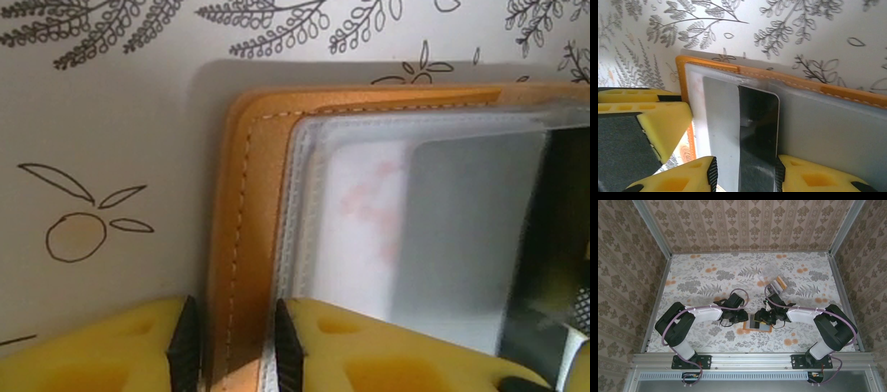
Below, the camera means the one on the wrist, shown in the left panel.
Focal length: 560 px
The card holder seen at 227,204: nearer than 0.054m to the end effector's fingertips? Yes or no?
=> yes
